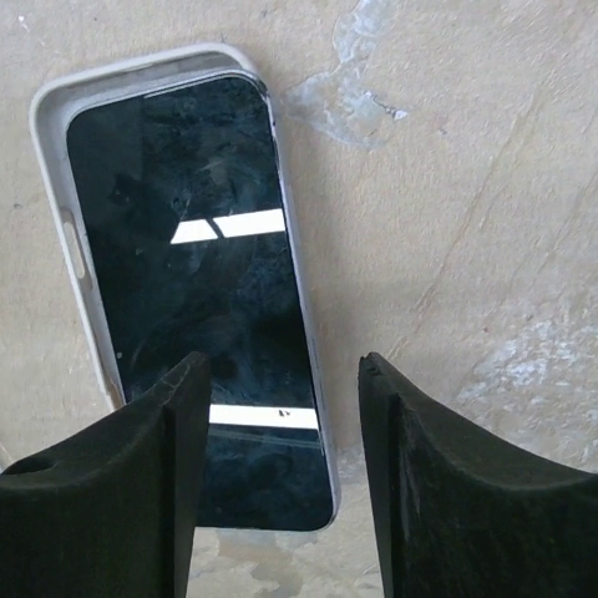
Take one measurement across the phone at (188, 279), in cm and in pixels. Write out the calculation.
Physical size ≈ 16.0 cm
Edges: (139, 60), (245, 528)
Size in the image = √((245 − 139)² + (528 − 60)²) = 480 px
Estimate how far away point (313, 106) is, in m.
0.166
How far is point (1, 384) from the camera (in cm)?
21.5
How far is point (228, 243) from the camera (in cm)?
16.3
